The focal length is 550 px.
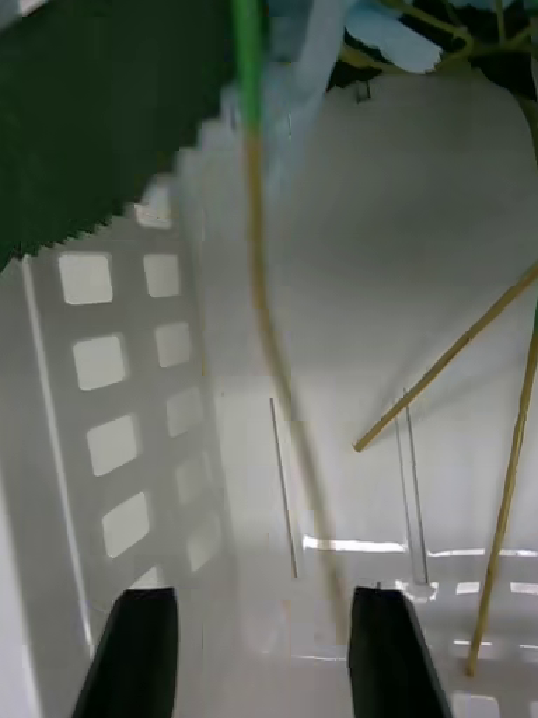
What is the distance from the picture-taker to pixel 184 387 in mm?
204

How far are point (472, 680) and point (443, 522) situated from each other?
2.26 inches

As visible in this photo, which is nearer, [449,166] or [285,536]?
[449,166]

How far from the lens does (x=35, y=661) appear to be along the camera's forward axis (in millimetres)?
138

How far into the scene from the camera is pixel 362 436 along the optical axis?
20.6cm

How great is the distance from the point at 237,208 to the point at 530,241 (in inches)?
4.08

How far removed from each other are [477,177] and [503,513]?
0.116m

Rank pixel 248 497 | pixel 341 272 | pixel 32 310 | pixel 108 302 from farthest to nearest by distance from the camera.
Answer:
1. pixel 248 497
2. pixel 341 272
3. pixel 108 302
4. pixel 32 310

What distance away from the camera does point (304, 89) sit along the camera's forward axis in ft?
0.418

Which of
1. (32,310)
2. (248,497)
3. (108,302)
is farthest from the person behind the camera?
(248,497)

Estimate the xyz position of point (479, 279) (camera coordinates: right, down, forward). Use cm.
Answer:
(7.1, -2.7, 18.5)

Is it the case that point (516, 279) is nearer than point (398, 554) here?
Yes

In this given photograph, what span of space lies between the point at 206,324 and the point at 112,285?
53 millimetres

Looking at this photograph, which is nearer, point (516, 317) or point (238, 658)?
point (516, 317)

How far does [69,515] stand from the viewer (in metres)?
0.150

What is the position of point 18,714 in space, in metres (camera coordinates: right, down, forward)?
(-0.062, 0.088, 0.139)

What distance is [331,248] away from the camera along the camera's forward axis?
19.9 cm

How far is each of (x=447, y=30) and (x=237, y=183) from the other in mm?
96

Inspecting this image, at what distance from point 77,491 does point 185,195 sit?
0.118 meters

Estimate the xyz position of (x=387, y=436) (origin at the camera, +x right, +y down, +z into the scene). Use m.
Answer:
(0.043, 0.028, 0.203)

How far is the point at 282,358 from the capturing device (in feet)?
0.692

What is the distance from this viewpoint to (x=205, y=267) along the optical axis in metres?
0.214

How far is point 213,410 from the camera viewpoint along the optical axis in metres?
0.222
